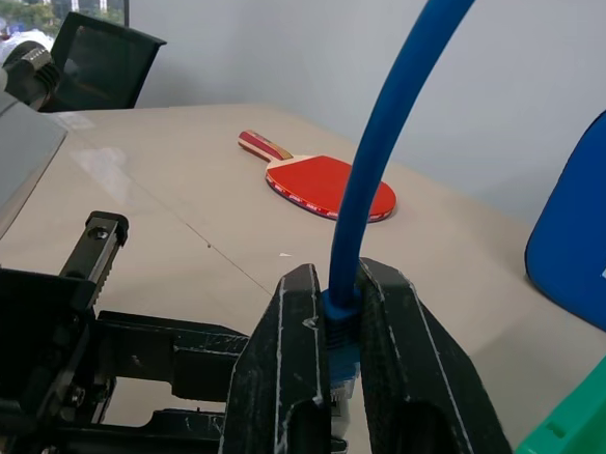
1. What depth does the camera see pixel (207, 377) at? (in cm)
I'd say 12.2 cm.
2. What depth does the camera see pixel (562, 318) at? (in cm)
I'd say 33.9 cm.
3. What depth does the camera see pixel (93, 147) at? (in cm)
I'd say 48.1 cm.
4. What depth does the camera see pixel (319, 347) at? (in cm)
I'd say 6.5 cm.
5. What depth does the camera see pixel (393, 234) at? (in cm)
I'd say 42.2 cm.
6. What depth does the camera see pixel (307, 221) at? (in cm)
I'd say 41.5 cm.
